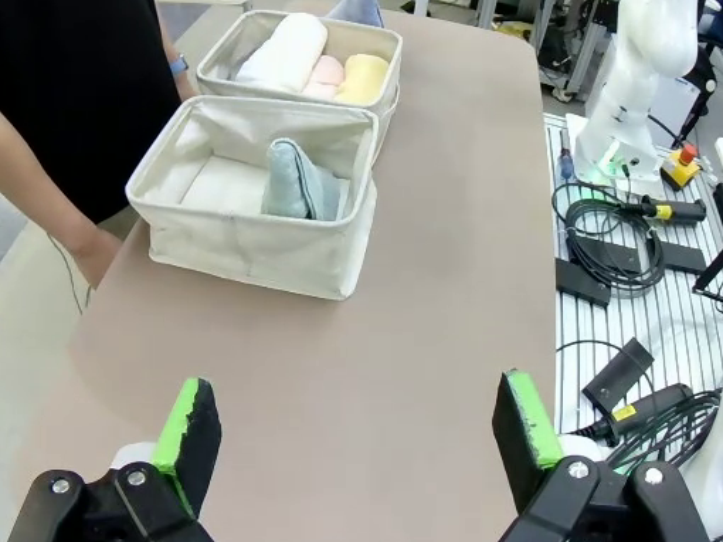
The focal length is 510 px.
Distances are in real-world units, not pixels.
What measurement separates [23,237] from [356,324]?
1.73 meters

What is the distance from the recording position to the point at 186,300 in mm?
619

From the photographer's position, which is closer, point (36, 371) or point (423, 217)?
point (423, 217)

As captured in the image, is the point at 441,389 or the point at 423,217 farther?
the point at 423,217

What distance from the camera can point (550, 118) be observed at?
1157 millimetres

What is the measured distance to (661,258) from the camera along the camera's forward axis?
2.901 ft

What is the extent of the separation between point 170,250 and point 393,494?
397mm

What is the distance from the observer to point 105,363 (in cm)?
55.5

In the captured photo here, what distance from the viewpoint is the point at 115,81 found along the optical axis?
2.191ft

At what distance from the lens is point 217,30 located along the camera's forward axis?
2777 mm

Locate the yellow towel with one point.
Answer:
(365,78)

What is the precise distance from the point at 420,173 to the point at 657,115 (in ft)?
6.40

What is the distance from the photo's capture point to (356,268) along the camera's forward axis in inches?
25.74

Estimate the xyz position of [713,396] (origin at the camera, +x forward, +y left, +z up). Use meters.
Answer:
(0.699, -0.589, -0.215)

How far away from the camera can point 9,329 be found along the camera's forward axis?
147.8cm

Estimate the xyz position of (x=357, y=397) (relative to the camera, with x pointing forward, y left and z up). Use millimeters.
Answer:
(567, 3, -143)

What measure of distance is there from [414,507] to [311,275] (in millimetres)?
290

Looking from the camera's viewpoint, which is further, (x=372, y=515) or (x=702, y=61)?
(x=702, y=61)
